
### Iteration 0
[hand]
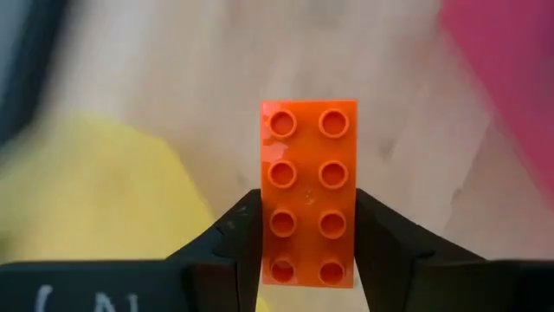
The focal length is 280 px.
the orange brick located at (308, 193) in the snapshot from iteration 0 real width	3 centimeters

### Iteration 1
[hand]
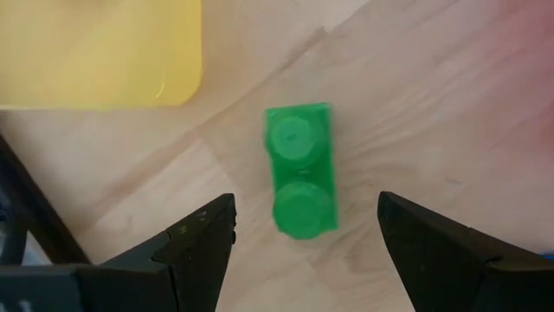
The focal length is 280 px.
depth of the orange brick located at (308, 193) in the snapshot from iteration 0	9 centimeters
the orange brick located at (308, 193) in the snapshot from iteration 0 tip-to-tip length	6 centimeters
